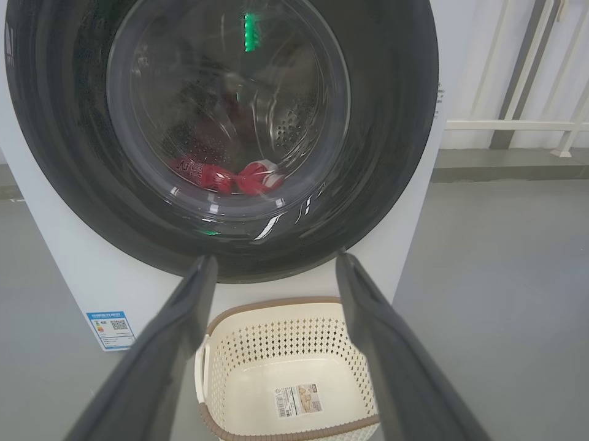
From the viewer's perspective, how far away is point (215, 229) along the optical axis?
1.414ft

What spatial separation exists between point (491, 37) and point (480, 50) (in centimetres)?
6.3

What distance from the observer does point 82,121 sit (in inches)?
13.31

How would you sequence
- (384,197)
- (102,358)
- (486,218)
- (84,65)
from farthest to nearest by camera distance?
(486,218) > (102,358) > (384,197) > (84,65)

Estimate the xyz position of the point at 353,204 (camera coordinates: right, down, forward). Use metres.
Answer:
(0.081, -0.020, 0.417)

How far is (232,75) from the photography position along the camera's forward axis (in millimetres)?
403

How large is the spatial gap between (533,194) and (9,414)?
1.81 metres

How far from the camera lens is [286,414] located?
19.58 inches

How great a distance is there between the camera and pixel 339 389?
542 mm

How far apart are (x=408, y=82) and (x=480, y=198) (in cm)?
112.7

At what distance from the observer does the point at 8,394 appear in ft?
1.63

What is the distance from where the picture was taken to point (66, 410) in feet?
1.57

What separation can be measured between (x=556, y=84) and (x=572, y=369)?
1.30 m

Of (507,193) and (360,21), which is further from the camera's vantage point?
(507,193)

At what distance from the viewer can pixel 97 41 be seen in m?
0.30

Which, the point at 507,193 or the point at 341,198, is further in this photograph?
the point at 507,193

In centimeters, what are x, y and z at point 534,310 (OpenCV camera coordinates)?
(58.8, 22.1, 74.0)

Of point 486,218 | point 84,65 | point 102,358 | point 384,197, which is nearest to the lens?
point 84,65

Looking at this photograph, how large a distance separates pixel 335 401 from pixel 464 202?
1023mm

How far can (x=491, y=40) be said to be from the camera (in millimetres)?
1309

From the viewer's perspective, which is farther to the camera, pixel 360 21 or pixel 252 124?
pixel 252 124

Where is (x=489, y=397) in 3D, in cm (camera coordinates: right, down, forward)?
(36.1, 32.9, 54.4)

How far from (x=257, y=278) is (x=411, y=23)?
0.37 m
